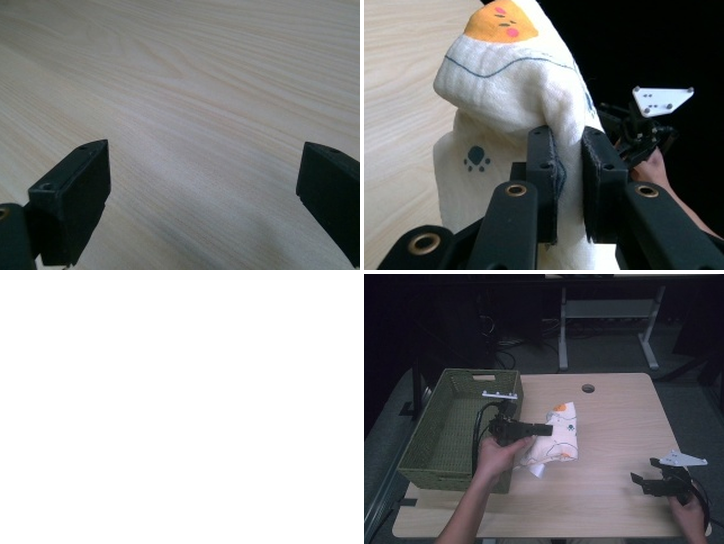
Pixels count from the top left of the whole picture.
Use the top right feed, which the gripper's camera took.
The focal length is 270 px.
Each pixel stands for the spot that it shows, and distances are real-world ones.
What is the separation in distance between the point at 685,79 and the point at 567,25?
0.543 meters

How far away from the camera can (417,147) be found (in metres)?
0.284

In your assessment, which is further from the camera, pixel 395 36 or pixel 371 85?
pixel 395 36

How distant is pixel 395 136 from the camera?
276 millimetres

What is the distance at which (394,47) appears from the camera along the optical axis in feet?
1.104

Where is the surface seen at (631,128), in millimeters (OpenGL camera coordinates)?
(126, 10, -385)

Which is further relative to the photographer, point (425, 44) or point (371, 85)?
point (425, 44)

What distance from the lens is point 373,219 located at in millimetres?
225

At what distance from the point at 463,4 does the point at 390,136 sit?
0.327 meters

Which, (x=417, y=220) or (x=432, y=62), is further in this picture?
(x=432, y=62)

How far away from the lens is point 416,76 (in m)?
0.335

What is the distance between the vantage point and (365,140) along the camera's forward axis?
0.836ft

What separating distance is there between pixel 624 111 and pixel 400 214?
0.325m

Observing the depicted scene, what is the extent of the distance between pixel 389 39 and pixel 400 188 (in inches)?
8.03

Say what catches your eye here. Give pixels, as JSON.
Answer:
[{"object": "cloth", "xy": [501, 100]}]

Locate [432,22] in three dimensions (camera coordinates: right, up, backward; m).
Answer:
(-0.171, 0.173, -0.408)

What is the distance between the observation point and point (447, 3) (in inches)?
18.17

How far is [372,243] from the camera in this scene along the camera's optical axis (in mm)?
216
